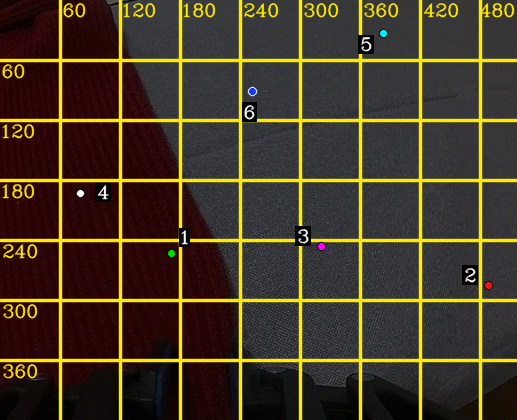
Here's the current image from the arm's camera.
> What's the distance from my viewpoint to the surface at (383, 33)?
As far as I can tell, the surface at (383, 33) is 300 mm from the camera.
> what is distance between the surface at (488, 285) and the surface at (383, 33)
The vector from the surface at (488, 285) to the surface at (383, 33) has a length of 218 mm.
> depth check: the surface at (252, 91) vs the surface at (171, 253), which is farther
As for the surface at (252, 91) and the surface at (171, 253), the farther away is the surface at (252, 91).
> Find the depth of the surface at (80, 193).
The surface at (80, 193) lies at roughly 180 mm from the camera.
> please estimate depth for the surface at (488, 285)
The distance from the camera to the surface at (488, 285) comes out to 187 mm.
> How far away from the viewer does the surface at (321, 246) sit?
The surface at (321, 246) sits 193 mm from the camera.
